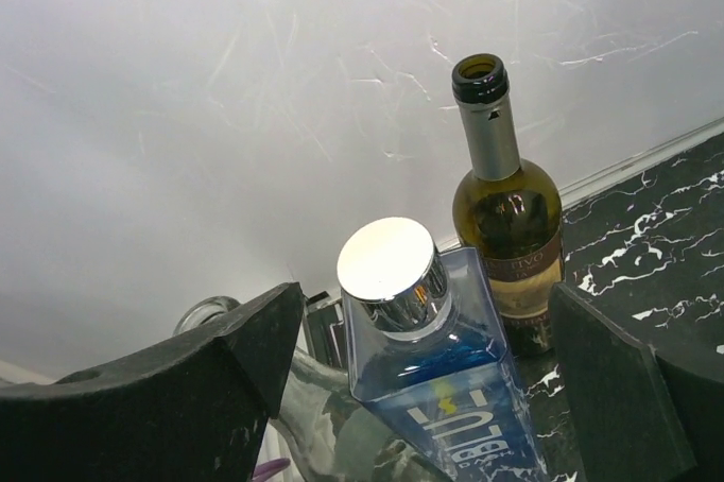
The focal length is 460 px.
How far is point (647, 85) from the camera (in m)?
0.521
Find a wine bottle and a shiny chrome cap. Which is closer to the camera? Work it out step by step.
Wine bottle: at (506, 205), depth ≈ 28.6 cm
Shiny chrome cap: at (391, 270), depth ≈ 14.5 cm
Comparison: 14.5 < 28.6
Answer: shiny chrome cap
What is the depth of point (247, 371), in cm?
10.3
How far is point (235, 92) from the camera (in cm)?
37.2
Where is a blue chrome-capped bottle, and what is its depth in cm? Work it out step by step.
Pixel: (434, 380)
Edges: (351, 387), (504, 336)
Size in pixels = sqrt((504 - 351)^2 + (387 - 336)^2) = 161 px
Actual size ≈ 5.9 cm
Depth = focal length * actual size / size in pixels = 460 * 5.9 / 161 = 16.9 cm
